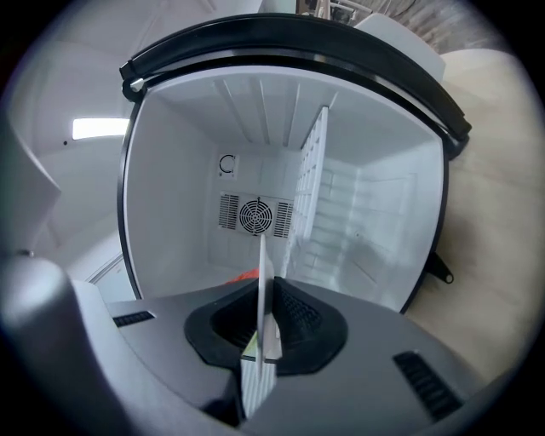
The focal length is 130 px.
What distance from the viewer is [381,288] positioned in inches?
6.83

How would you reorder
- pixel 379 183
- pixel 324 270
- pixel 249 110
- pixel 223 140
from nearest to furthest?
pixel 249 110 < pixel 379 183 < pixel 223 140 < pixel 324 270

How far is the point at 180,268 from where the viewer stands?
9.59 inches

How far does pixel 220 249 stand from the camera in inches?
13.56

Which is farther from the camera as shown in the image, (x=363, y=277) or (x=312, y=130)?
(x=363, y=277)

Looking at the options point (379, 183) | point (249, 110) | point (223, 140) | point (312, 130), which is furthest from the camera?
point (223, 140)

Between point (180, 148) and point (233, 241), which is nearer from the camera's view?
point (180, 148)

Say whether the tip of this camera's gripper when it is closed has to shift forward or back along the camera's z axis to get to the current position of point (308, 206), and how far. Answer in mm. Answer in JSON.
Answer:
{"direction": "forward", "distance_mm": 42}

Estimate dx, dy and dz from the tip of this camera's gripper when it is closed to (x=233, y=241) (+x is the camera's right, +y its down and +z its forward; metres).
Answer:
(-0.094, 0.009, 0.232)

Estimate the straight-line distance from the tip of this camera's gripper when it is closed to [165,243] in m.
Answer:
0.21

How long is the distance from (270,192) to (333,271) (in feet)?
0.92

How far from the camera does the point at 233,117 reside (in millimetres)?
172

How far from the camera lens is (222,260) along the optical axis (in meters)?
0.35

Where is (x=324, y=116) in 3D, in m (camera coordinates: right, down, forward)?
(0.064, -0.122, 0.123)

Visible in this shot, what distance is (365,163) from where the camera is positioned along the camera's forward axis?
250 mm

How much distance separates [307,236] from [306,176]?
0.09 meters

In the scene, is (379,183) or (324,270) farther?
(324,270)

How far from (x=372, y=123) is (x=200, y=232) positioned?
410 millimetres

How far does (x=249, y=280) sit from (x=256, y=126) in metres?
0.23

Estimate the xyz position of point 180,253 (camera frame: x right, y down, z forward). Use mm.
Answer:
(-198, 77, 245)

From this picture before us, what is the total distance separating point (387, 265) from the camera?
0.567 ft

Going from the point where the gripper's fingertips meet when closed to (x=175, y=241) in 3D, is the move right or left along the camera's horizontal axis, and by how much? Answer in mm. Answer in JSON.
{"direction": "left", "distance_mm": 187}

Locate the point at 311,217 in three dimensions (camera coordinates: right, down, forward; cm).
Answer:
(4.6, -0.1, 14.3)

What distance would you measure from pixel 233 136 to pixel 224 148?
0.195 ft

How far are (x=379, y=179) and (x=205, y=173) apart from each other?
397 millimetres

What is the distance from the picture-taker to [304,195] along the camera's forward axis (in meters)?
0.18

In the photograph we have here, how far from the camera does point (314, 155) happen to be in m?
0.15
